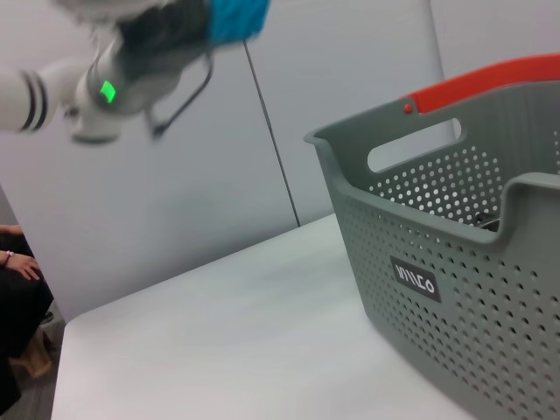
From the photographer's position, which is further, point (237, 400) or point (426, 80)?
point (426, 80)

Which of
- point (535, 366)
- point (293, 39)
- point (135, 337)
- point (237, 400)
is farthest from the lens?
point (293, 39)

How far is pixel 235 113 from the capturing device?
820 mm

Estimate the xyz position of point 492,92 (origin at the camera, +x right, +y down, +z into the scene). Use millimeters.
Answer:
(215, -125, 556)

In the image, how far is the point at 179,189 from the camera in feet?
2.73

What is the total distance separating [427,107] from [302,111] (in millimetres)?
323

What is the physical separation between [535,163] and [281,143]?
1.295ft

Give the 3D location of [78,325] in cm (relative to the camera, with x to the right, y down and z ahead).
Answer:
(-29.7, 16.3, 76.7)

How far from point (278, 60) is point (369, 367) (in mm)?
510

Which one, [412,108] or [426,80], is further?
[426,80]

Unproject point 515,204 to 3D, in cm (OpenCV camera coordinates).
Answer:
(10.4, -0.4, 24.2)

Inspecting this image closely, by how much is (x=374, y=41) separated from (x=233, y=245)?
399mm

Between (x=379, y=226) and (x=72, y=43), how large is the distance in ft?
1.83

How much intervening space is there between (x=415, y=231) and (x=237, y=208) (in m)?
0.55

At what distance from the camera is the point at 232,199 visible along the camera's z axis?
857 mm

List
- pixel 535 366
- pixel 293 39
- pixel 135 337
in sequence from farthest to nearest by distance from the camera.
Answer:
pixel 293 39
pixel 135 337
pixel 535 366

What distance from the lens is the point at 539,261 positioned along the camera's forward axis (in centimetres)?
24.8

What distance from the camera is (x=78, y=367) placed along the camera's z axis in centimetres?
64.5

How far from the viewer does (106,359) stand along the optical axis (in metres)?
0.64

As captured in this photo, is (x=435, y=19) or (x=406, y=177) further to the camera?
(x=435, y=19)

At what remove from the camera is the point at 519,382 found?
0.993 ft

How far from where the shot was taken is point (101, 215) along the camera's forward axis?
81.9 centimetres

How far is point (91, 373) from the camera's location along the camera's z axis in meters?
0.62
